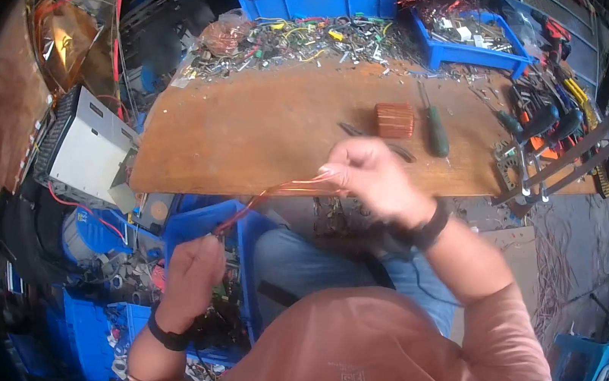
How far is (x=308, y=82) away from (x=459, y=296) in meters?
0.524

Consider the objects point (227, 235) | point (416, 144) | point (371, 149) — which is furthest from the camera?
point (227, 235)

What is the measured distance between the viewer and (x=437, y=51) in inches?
15.39

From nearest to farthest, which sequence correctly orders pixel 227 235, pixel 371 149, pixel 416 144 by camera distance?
pixel 371 149 → pixel 416 144 → pixel 227 235

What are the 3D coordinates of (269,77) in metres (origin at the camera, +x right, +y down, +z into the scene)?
(-0.095, -0.288, 0.547)

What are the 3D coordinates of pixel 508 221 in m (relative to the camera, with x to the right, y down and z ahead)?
(1.044, 0.168, 0.853)

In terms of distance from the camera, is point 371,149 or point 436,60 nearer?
point 371,149

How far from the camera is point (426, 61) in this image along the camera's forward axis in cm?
46.1

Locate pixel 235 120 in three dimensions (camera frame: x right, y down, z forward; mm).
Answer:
(-162, -160, 512)

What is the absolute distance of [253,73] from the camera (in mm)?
565

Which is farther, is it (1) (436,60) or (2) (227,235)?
(2) (227,235)

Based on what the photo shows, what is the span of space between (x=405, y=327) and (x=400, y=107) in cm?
35.0

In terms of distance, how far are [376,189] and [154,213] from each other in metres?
0.948

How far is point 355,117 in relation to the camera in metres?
0.448

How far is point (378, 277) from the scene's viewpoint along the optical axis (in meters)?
0.466

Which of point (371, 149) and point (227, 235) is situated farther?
point (227, 235)

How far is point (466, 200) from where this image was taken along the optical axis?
980 millimetres

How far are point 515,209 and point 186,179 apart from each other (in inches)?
56.02

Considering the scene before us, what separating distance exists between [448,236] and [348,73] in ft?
1.422

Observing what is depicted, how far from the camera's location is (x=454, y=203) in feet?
3.245

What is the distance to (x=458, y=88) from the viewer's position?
419 millimetres

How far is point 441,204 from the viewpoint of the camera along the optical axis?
0.993 meters

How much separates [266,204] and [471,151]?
989 millimetres
